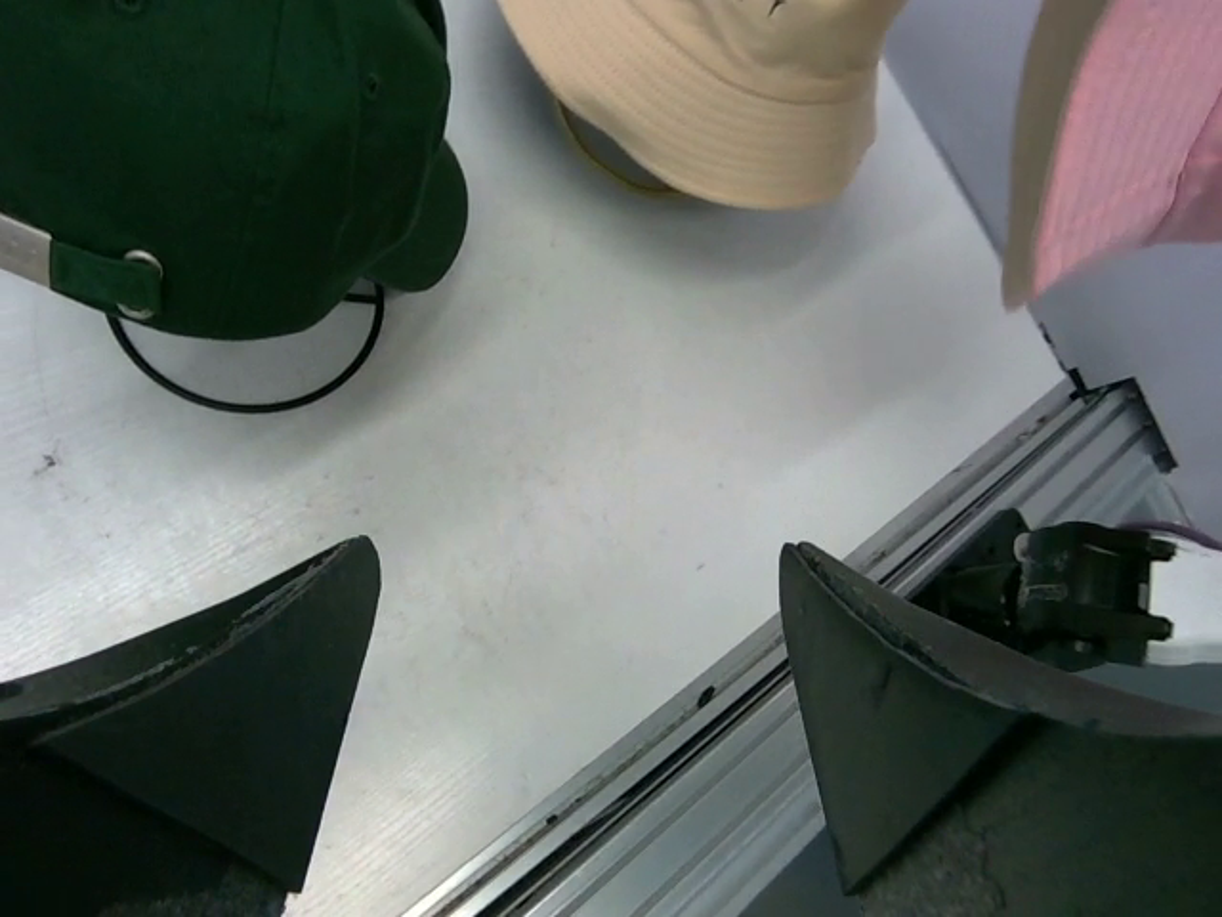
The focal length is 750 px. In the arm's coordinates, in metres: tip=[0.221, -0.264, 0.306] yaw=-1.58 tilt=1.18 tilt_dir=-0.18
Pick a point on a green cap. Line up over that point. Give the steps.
Green cap: pixel (218, 161)
Going straight down, the gripper lands at: (396, 623)
Gap right in the picture ~ -0.087 m
Gap up in the picture ~ 0.114 m
Picture right, in the arm's axes = (cos(yaw), sin(yaw)) = (cos(-1.58), sin(-1.58)) = (-0.009, -1.000)
Picture up, in the arm's axes = (-sin(yaw), cos(yaw)) = (1.000, -0.009)
Move = gap right * picture right + gap up * picture up = -0.087 * (-0.009, -1.000) + 0.114 * (1.000, -0.009) = (0.115, 0.086) m
Target = tip + move = (0.221, -0.264) + (0.115, 0.086) = (0.336, -0.178) m
Length of the move = sqrt(0.115**2 + 0.086**2) = 0.144 m
Lined up to begin with (within 0.02 m)? 0.144 >= 0.02, so no
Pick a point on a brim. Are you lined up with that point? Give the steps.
Brim: pixel (417, 262)
Going straight down, the gripper lands at: (396, 623)
Gap right in the picture ~ -0.016 m (measured parallel to the ground, though from here the point appears right of the landing spot)
Gap up in the picture ~ 0.169 m
Picture right, in the arm's axes = (cos(yaw), sin(yaw)) = (cos(-1.58), sin(-1.58)) = (-0.009, -1.000)
Picture up, in the arm's axes = (-sin(yaw), cos(yaw)) = (1.000, -0.009)
Move = gap right * picture right + gap up * picture up = -0.016 * (-0.009, -1.000) + 0.169 * (1.000, -0.009) = (0.169, 0.014) m
Target = tip + move = (0.221, -0.264) + (0.169, 0.014) = (0.390, -0.250) m
Length of the move = sqrt(0.169**2 + 0.014**2) = 0.170 m
Lined up (within 0.02 m)? 0.170 >= 0.02, so no
